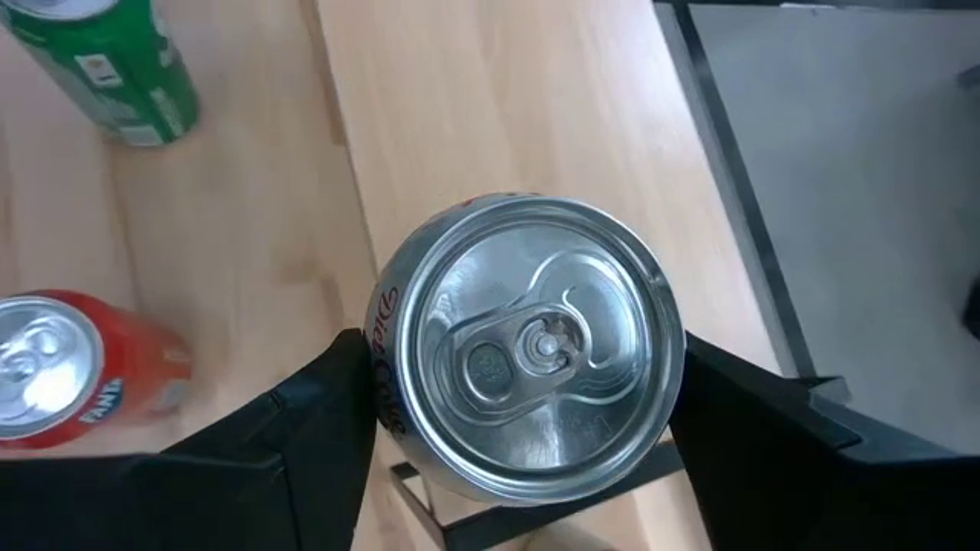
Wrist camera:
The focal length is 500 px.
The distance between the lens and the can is 4 in.
